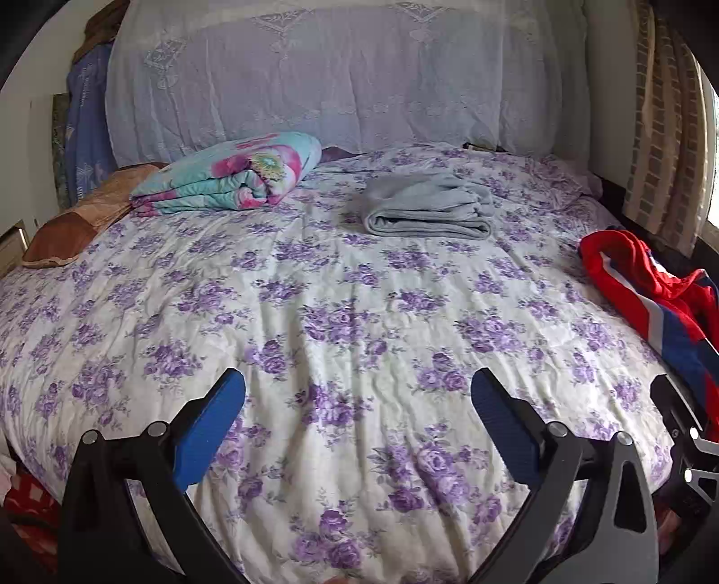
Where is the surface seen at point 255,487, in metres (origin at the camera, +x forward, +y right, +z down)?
(0.137, -0.065, 0.124)

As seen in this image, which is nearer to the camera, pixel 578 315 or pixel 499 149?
pixel 578 315

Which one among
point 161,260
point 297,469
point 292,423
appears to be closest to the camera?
point 297,469

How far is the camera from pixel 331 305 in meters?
0.295

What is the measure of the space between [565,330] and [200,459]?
1.151 feet

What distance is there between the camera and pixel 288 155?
22.81 inches

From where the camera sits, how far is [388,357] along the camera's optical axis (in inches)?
9.34

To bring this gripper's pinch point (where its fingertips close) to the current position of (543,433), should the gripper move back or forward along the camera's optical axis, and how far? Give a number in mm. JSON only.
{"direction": "back", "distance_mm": 71}

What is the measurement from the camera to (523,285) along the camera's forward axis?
1.103 feet

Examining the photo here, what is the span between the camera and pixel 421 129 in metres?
0.748

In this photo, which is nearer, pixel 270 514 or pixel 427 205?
pixel 270 514

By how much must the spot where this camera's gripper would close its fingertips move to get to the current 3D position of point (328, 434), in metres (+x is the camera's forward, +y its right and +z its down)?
(0.045, -0.020, 0.063)

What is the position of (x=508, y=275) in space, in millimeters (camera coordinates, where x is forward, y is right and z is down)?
(354, 217, -28)

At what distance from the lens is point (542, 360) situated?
0.222 meters

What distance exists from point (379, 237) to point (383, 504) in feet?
1.261

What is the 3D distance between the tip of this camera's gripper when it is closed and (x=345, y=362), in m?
0.106

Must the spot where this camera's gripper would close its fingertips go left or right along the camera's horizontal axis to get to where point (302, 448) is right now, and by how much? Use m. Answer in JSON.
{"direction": "left", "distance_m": 0.037}

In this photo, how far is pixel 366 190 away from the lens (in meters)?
0.530

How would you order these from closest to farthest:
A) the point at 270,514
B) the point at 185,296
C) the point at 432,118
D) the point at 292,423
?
1. the point at 270,514
2. the point at 292,423
3. the point at 185,296
4. the point at 432,118

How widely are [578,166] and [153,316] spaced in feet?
3.912

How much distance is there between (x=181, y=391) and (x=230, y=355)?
0.190 feet

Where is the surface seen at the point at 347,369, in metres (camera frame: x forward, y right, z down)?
(0.226, -0.008, 0.063)

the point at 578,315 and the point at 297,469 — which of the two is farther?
the point at 578,315

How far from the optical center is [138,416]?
5.80 inches

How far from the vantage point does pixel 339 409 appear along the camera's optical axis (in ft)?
0.637

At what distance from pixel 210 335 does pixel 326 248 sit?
0.221 m

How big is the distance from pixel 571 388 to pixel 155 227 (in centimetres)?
71.8
